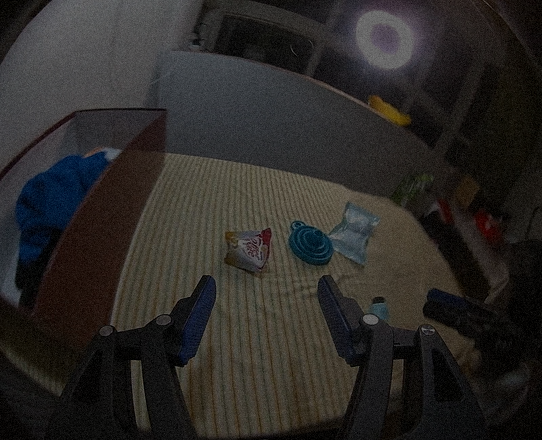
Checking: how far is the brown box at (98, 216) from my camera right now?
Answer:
It's roughly 11.9 centimetres from the lens.
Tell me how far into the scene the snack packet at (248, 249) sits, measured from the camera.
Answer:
Close to 22.2 centimetres.
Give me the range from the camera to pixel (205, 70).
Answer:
Roughly 50.3 centimetres.
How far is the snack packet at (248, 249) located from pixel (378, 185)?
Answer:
It comes to 89.6 centimetres.
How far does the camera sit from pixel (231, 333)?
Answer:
About 16.8 centimetres from the camera.
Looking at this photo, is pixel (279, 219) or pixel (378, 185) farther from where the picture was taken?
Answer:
Pixel (378, 185) sits farther back.
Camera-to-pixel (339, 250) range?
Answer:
Roughly 28.4 centimetres from the viewpoint.
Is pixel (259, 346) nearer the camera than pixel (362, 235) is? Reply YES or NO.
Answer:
YES.
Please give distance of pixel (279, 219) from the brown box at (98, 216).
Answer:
It's about 23.1 centimetres.
